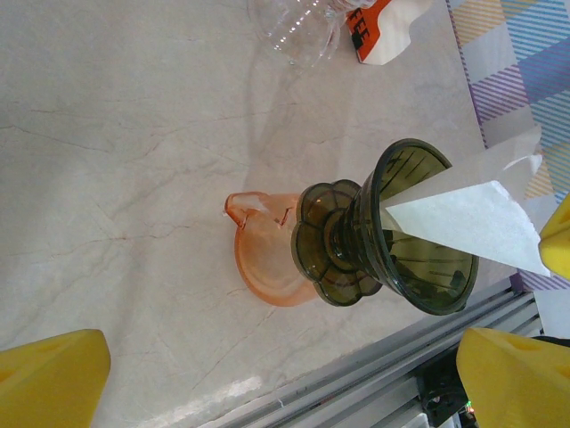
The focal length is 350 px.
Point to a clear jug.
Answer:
[298, 31]

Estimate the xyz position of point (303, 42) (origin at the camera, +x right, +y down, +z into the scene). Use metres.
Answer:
(0.029, -0.210, 0.423)

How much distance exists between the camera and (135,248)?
0.263 metres

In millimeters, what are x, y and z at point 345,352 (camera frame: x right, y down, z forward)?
(68, 143, 363)

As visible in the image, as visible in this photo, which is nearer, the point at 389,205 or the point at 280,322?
the point at 389,205

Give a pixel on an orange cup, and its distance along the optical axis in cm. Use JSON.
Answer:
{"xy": [263, 259], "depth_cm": 31.1}

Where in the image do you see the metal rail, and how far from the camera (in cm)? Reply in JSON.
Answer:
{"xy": [356, 383], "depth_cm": 36.6}

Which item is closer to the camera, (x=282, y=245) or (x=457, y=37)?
(x=282, y=245)

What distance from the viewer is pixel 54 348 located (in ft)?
0.254

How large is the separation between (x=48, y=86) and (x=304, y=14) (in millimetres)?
314

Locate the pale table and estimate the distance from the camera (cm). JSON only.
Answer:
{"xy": [134, 134], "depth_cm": 27.9}

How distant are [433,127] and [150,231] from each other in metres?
0.490

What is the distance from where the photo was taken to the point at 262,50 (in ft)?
1.250

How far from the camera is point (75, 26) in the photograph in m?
0.269

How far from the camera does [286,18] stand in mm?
415

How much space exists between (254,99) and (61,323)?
259 mm

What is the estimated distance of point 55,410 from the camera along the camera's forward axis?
2.86 inches

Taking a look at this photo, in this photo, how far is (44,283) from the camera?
0.736 ft

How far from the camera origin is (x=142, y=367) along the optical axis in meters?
0.248

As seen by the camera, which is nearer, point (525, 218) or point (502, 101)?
point (525, 218)

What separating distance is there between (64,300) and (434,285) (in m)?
0.241
